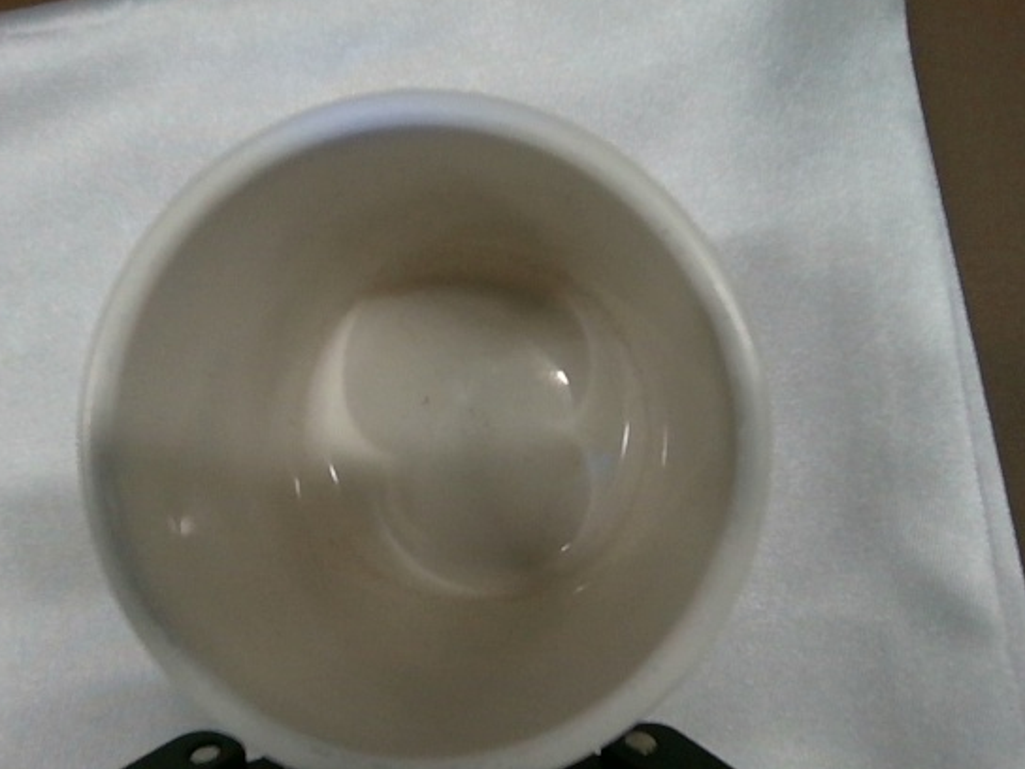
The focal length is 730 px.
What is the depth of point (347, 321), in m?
0.17
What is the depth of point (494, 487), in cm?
16.9
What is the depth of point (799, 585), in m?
0.18
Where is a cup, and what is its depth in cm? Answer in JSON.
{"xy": [426, 413], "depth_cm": 16.9}
